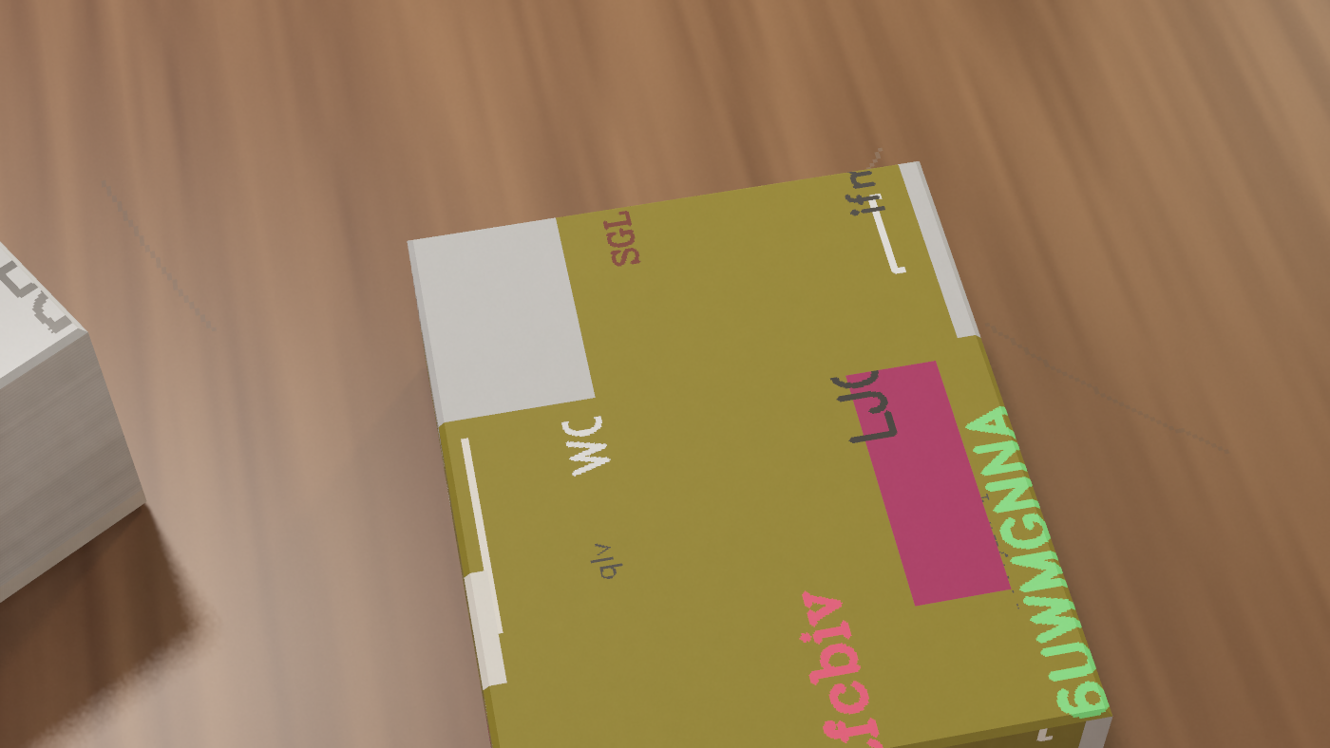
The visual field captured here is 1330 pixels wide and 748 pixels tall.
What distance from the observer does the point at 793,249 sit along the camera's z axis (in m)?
0.311

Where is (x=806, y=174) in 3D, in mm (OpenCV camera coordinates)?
(22, -31, 356)

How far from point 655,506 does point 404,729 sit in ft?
0.152

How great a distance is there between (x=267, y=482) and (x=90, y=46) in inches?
3.63

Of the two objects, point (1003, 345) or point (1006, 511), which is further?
point (1003, 345)

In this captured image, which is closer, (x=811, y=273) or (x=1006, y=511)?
(x=1006, y=511)

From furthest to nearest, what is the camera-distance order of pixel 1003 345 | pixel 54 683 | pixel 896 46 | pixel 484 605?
pixel 896 46
pixel 1003 345
pixel 54 683
pixel 484 605

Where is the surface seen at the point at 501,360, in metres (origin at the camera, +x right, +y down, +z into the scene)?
(-0.021, -0.002, 0.300)

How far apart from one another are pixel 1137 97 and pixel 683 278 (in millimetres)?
97

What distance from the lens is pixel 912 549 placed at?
0.283 metres

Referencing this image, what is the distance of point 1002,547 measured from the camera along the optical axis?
0.927 ft

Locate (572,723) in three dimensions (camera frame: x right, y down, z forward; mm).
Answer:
(-11, 41, 269)

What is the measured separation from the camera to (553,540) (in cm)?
28.4

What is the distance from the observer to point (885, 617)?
27.7cm

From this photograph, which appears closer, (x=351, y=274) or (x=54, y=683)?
(x=54, y=683)

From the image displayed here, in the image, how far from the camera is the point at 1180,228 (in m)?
0.349

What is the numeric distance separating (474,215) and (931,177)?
7.0cm

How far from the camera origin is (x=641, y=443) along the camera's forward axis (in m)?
0.292

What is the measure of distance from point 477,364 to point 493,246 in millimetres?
20

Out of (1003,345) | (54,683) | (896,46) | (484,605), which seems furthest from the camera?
(896,46)

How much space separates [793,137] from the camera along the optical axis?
361mm

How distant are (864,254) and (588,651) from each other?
0.070 m

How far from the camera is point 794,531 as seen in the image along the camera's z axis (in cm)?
28.4
